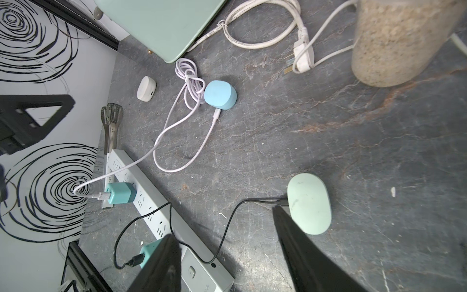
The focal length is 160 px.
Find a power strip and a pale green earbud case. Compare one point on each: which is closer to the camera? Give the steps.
Power strip: at (148, 198), depth ≈ 32.3 cm
Pale green earbud case: at (309, 203), depth ≈ 18.8 cm
Depths: 18.8 < 32.3
Closer to the camera: pale green earbud case
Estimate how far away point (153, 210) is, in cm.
31.0
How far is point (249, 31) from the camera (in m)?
0.305
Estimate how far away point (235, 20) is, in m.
0.325
